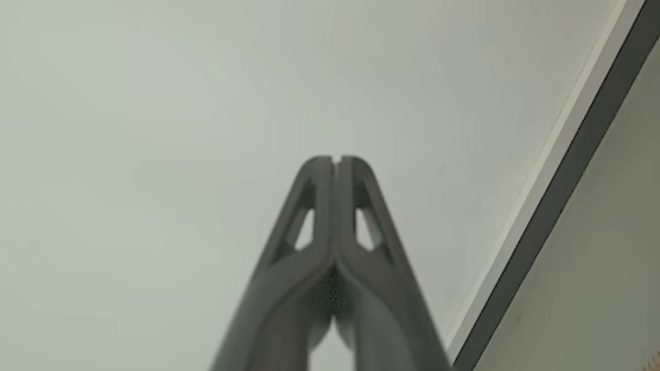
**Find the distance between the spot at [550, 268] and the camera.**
Estimated at 83.4 centimetres.

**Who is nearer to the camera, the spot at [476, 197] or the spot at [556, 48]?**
The closer one is the spot at [556, 48].

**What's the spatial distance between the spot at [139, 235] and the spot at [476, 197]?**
I'd say 45.1 centimetres.

